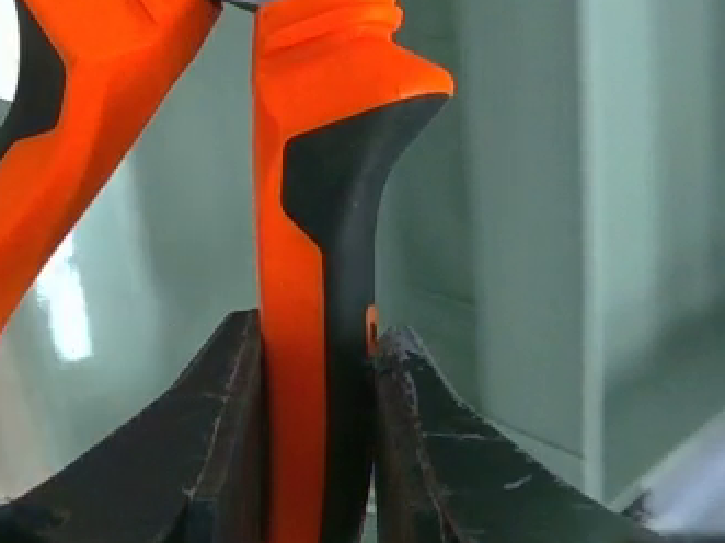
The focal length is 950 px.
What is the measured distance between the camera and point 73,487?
0.082 metres

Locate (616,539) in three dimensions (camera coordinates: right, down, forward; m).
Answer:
(0.019, 0.020, 0.072)

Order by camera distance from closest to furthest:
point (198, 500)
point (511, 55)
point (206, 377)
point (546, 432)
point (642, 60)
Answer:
point (198, 500) < point (206, 377) < point (511, 55) < point (546, 432) < point (642, 60)

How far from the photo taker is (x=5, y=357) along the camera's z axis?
32.9cm

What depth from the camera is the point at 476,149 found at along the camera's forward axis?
294 mm

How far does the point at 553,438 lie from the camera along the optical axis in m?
0.308

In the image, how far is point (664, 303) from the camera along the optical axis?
15.17 inches

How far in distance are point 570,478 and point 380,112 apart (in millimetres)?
212

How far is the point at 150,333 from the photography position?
0.369 meters

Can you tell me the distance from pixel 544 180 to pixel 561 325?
0.045 m

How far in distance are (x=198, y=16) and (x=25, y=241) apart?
0.042 meters

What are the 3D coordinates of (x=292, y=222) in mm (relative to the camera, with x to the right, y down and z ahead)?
(-10, -7, 127)

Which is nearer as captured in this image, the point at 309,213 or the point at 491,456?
the point at 491,456

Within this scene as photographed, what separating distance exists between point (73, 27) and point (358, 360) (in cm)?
6.1

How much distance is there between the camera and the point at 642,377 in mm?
381

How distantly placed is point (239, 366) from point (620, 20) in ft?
0.819

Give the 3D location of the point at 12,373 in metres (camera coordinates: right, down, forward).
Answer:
(-0.125, 0.036, 0.332)

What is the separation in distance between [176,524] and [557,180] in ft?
0.710

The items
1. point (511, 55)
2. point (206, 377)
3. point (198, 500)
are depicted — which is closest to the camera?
point (198, 500)

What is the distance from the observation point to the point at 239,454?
0.104m

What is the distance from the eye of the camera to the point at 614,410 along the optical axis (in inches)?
14.44

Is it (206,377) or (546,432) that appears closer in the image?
(206,377)

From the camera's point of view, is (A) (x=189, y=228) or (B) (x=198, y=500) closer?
(B) (x=198, y=500)
